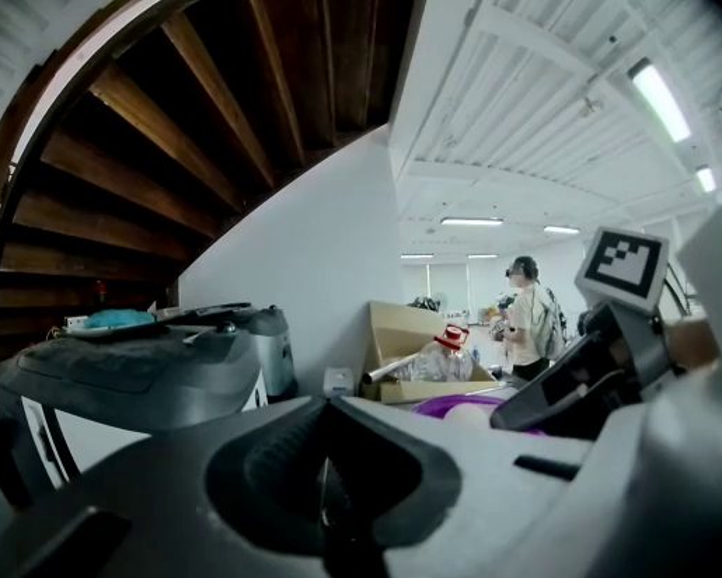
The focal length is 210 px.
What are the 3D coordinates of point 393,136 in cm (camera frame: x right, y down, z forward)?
(28.3, -118.0, 146.2)

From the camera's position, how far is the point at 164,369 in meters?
0.217

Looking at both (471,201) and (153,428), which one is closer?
(153,428)

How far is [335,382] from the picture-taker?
42.29 inches

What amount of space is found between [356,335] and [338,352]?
0.174 m

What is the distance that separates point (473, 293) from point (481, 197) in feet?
9.088

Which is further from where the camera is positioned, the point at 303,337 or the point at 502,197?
the point at 502,197

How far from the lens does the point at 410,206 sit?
346.1 cm

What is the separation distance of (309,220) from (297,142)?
52.0 centimetres

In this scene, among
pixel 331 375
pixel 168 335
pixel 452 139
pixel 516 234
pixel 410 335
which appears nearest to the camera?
pixel 168 335

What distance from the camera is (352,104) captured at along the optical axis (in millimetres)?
1127

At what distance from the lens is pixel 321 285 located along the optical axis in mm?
1430

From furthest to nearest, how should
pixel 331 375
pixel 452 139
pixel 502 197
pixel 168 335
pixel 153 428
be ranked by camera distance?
pixel 502 197, pixel 452 139, pixel 331 375, pixel 168 335, pixel 153 428

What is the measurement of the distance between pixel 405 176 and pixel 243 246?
5.846 ft

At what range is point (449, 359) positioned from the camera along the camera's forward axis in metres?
0.803

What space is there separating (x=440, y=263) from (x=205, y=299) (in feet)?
16.293

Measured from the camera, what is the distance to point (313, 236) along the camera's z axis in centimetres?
141.5

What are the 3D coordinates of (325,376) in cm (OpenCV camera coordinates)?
(-19.3, 50.7, 115.0)

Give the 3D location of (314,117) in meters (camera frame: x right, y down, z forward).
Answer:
(-0.242, -1.035, 1.045)

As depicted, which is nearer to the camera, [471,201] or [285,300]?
[285,300]

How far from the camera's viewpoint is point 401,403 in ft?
1.806

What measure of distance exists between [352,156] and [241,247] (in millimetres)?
1075

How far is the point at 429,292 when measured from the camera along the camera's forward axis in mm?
5069
